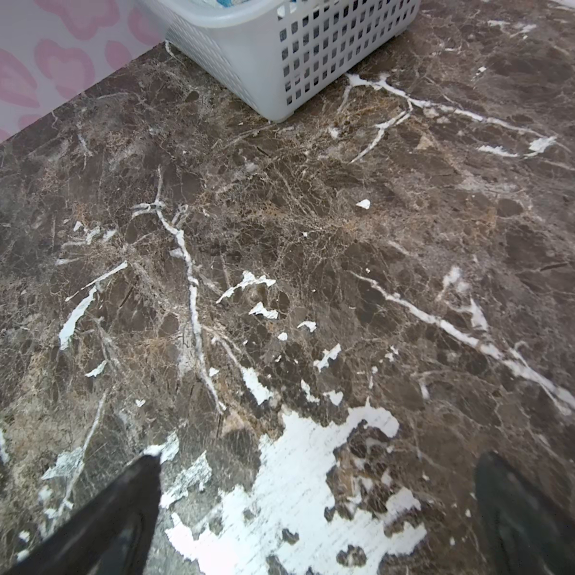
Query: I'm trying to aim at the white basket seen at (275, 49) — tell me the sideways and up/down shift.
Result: 26 millimetres to the left / 127 millimetres up
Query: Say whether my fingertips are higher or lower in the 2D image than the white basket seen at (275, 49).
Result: lower
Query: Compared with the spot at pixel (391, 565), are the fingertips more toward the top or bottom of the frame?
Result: top
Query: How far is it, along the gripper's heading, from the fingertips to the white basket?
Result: 218 millimetres
